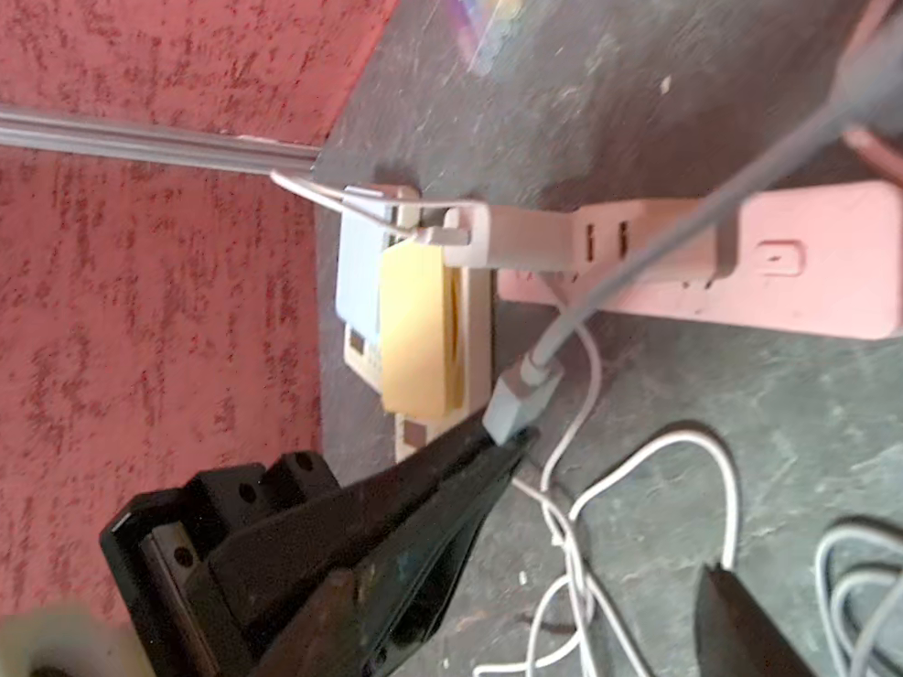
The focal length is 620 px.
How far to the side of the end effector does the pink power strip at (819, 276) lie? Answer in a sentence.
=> In the left-right direction, the pink power strip at (819, 276) is displaced from the claw by 0.094 m right.
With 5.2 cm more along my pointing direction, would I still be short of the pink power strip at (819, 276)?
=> yes
